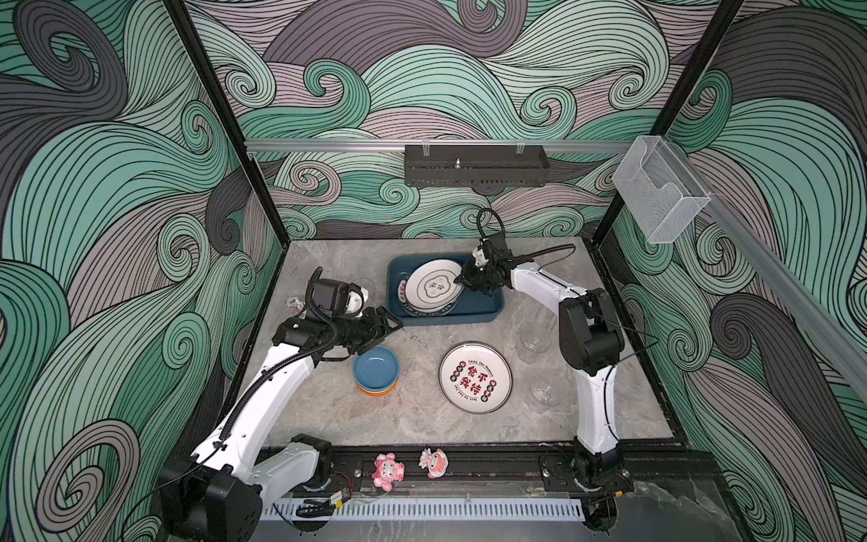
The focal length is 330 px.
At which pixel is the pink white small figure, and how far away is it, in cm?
(436, 463), 73.4 cm
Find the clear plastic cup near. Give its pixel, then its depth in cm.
(544, 392), 87.3 cm
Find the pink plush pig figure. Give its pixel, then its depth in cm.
(387, 471), 72.0 cm
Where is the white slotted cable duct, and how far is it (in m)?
(446, 509), 0.710 m
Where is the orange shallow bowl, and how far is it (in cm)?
(375, 394), 82.6 cm
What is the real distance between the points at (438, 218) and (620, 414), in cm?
81.9
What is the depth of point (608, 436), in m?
0.630
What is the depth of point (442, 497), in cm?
72.4
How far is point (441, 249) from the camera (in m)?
1.229
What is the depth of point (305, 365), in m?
0.510
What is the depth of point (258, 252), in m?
1.101
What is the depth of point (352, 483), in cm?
72.5
